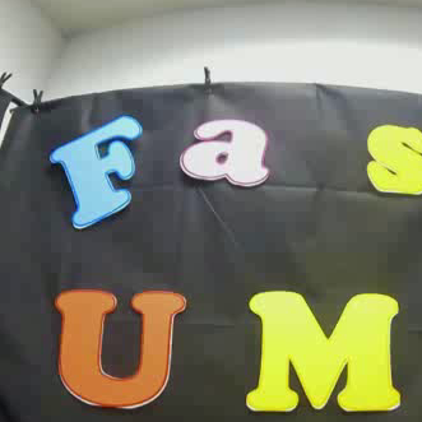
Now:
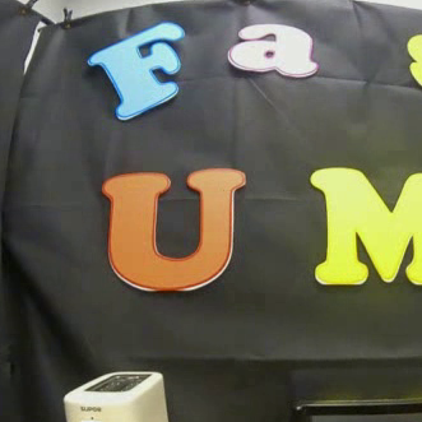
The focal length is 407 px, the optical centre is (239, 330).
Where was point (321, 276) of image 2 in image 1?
[252, 402]
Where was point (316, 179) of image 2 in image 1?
[255, 303]
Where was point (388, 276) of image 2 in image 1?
[318, 403]
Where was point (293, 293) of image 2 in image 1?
[226, 415]
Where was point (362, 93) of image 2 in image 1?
[313, 202]
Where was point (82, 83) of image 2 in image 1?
[44, 181]
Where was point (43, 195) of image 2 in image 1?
[3, 303]
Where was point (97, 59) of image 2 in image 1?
[58, 156]
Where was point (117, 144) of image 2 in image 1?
[71, 255]
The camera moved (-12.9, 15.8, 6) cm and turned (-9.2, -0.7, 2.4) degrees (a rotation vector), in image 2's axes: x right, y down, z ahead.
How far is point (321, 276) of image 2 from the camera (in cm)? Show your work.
Same point in image 1: (252, 402)
Lens distortion: too large to triangulate
Estimated depth ≈ 84.1 cm
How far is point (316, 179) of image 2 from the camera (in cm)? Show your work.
Same point in image 1: (255, 303)
Lens distortion: too large to triangulate
Estimated depth ≈ 82.6 cm
